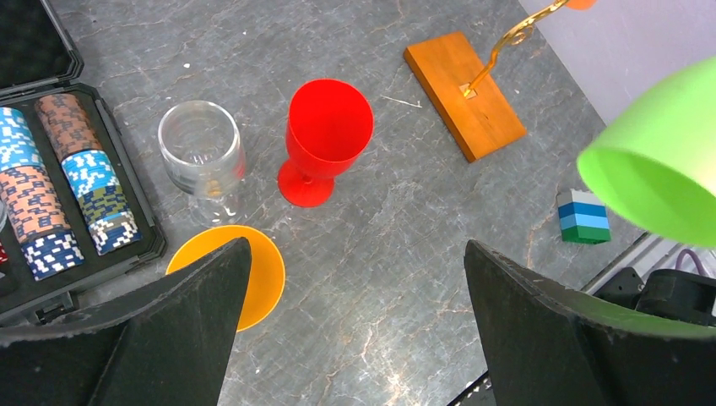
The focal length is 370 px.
### In a depth visualization where nearer surfaces are drawn brighter, which would appear darker, the red cup at 329,128 or the green cup at 675,203?
the red cup

### Asked which side of the red cup at 329,128 the green cup at 675,203 is on, which answer would be a lie, right or left?
left

### When painting this scene from back to front, would the green cup at 675,203 be painted before the red cup at 329,128?
no

### Suppose this photo were printed on window glass so it reads correctly from indoors. Seen from indoors, is the red cup at 329,128 to the left or right of the green cup at 675,203?
left

